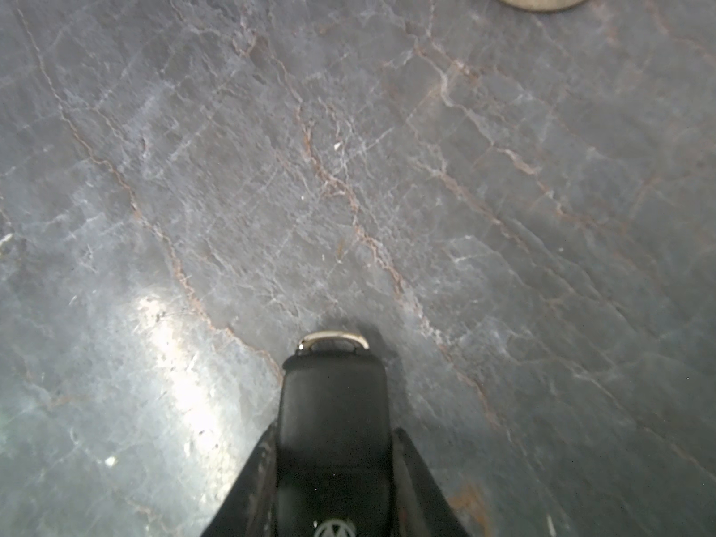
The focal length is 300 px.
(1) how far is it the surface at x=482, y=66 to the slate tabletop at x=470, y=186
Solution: 1.7 inches
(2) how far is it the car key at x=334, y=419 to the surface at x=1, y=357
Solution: 4.6 inches
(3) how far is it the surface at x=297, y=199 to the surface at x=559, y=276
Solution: 3.7 inches
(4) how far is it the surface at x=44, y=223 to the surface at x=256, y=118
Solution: 3.3 inches
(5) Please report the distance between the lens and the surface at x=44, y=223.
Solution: 3.9 inches
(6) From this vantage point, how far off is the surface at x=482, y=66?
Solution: 4.5 inches
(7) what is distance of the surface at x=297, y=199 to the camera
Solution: 4.1 inches
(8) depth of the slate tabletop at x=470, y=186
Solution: 4.3 inches
